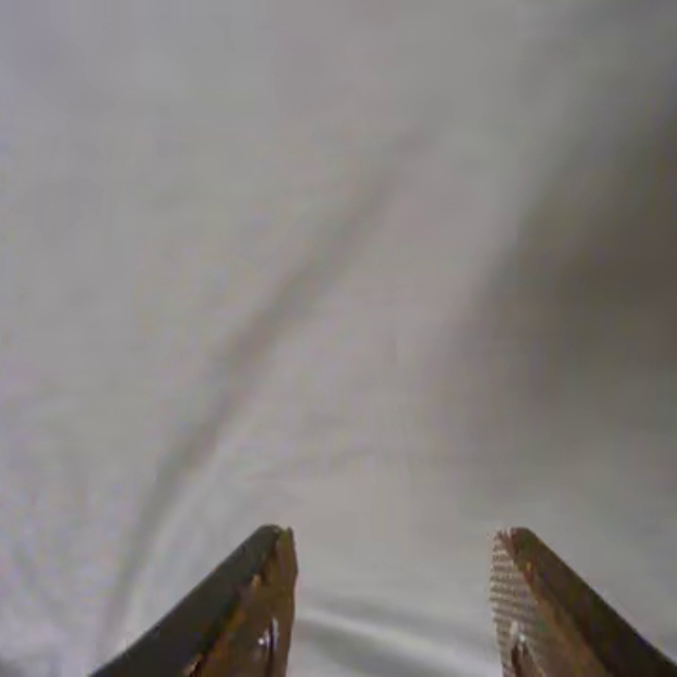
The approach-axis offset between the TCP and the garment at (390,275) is 118mm.
